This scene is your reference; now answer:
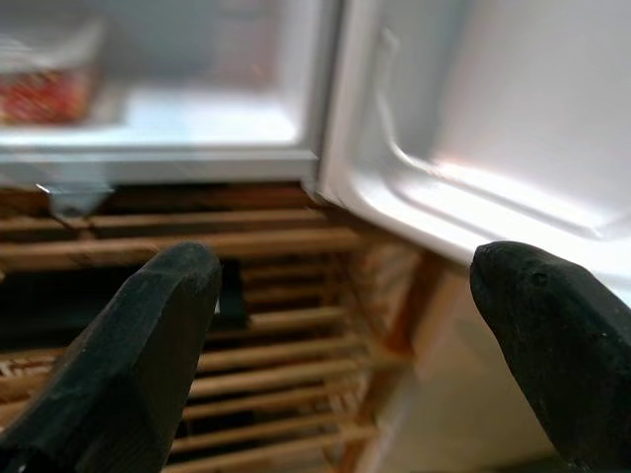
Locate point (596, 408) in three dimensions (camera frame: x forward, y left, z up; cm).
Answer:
(6.3, -4.5, -2.9)

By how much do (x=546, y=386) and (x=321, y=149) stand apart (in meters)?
0.257

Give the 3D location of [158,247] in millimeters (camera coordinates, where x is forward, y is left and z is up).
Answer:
(264, 105, -12)

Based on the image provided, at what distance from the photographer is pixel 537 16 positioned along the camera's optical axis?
180 mm

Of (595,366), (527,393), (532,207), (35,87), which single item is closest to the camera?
(595,366)

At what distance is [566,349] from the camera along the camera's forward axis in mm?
67

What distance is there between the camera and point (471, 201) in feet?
0.655

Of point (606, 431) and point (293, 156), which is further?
point (293, 156)

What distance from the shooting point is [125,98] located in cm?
33.6

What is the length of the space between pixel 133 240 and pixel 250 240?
7.8 centimetres

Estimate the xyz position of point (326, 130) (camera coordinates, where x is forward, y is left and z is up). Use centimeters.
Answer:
(30.5, -0.8, 7.7)

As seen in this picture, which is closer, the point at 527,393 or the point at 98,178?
the point at 527,393

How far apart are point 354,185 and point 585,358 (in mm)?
195

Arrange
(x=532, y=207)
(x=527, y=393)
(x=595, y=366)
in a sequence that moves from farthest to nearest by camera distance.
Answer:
(x=532, y=207) → (x=527, y=393) → (x=595, y=366)

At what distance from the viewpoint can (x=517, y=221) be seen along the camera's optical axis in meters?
0.199

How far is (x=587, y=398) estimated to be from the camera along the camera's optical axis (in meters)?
0.065

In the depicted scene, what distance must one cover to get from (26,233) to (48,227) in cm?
1.6

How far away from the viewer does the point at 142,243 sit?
0.265 metres

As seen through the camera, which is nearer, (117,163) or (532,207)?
(532,207)

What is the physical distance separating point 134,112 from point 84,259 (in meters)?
0.126

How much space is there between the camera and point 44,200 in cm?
29.3

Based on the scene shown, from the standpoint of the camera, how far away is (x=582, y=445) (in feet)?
0.223

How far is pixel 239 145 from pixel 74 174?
118 millimetres
